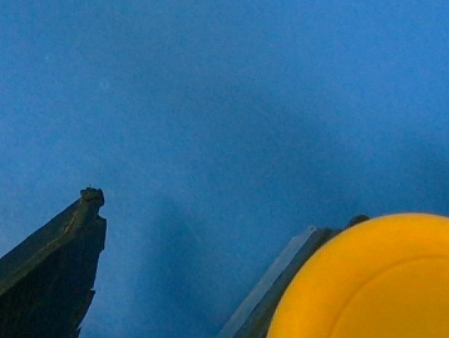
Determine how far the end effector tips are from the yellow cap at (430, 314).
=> Approx. 4.2 cm
